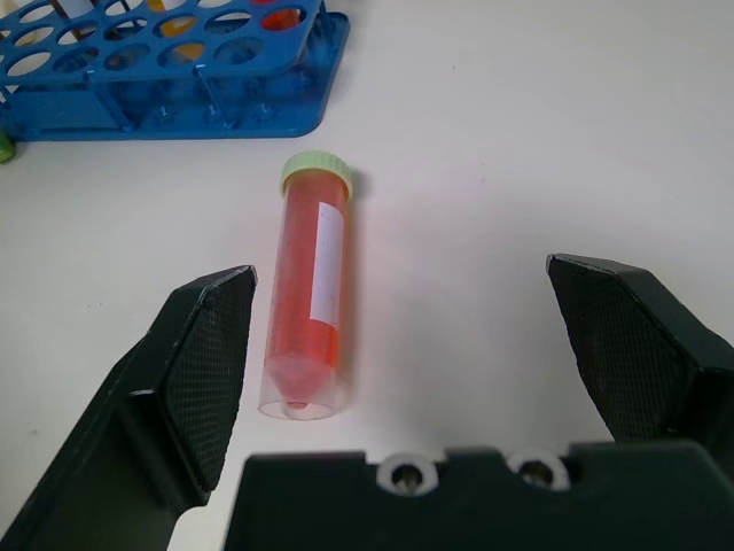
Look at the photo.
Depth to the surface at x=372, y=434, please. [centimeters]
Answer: 16.2 centimeters.
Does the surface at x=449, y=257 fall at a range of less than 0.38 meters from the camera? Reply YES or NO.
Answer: YES.
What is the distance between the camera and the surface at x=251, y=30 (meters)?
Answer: 0.248 meters.
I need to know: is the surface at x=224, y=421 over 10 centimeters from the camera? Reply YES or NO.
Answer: NO.
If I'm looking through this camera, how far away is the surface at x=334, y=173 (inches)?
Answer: 8.0 inches.
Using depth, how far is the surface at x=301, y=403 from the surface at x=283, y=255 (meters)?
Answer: 0.060 meters.
